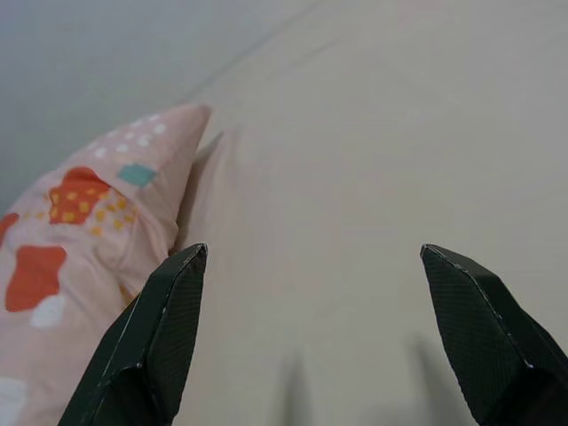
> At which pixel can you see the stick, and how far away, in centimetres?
Not found
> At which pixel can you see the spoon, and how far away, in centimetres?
No spoon in this image
> Point to a pillow, then give the depth in centimetres.
<80, 222>, 33.9 centimetres
> Is the surface at <391, 122> nearer the camera than the surface at <58, 123> is?
Yes
